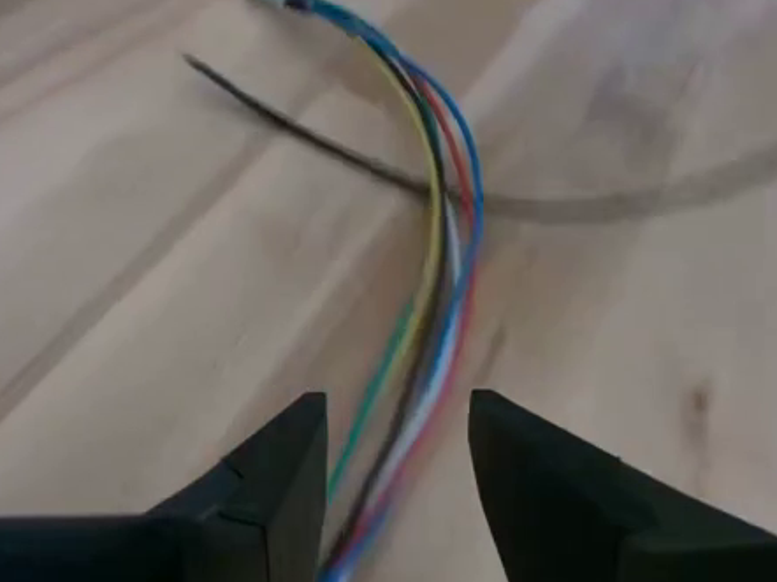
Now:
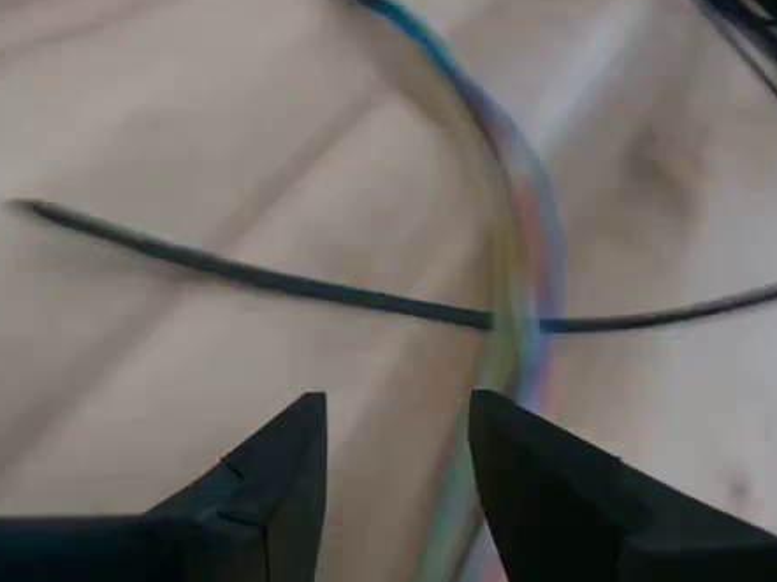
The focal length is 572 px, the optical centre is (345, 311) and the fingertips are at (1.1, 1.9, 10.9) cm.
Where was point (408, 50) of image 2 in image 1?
[346, 45]
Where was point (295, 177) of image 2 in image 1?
[235, 172]
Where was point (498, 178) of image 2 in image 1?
[430, 147]
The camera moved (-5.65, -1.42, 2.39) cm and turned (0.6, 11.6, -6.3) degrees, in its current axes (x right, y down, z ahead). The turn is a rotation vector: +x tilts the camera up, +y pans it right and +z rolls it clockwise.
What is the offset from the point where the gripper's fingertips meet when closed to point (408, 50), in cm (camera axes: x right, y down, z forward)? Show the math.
Match in image 1: (346, 45)
Lens distortion: small
With the camera's turn undone = (346, 45) rotated by (-0.6, -11.6, 6.3) degrees = (259, 44)
Shift in x = 259 − 408 = -149 px
Pixels from centre = 259 − 345 = -86 px
Depth = (focal length × move right − pixels from centre × move ahead) ÷ shift = (572 × (-5.65) − (-86) × 2.39) ÷ (-149) = (-3231.8 − (-205.54)) ÷ (-149) = -3026.26 ÷ (-149) = 20.3 cm
Right of the camera = (x − centre x) × depth ÷ focal length = (408 − 345) × 20.3 ÷ 572 = 2.2 cm
Down from the camera = (y − centre y) × depth ÷ focal length = (50 − 311) × 20.3 ÷ 572 = -9.3 cm
Offset = (right, down, depth) − fingertips = (2.2, -9.3, 20.3) − (1.1, 1.9, 10.9) = (1.1, -11.2, 9.4) cm
Between the fingers? no
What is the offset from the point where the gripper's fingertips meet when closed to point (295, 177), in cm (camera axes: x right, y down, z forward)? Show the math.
Match in image 1: (235, 172)
Lens distortion: small
With the camera's turn undone = (235, 172) rotated by (-0.6, -11.6, 6.3) degrees = (126, 152)
Shift in x = 126 − 295 = -169 px
Pixels from centre = 126 − 345 = -219 px
Depth = (focal length × move right − pixels from centre × move ahead) ÷ shift = (572 × (-5.65) − (-219) × 2.39) ÷ (-169) = (-3231.8 − (-523.41)) ÷ (-169) = -2708.39 ÷ (-169) = 16.0 cm
Right of the camera = (x − centre x) × depth ÷ focal length = (295 − 345) × 16.0 ÷ 572 = -1.4 cm
Down from the camera = (y − centre y) × depth ÷ focal length = (177 − 311) × 16.0 ÷ 572 = -3.7 cm
Offset = (right, down, depth) − fingertips = (-1.4, -3.7, 16.0) − (1.1, 1.9, 10.9) = (-2.5, -5.6, 5.1) cm
Between the fingers? no
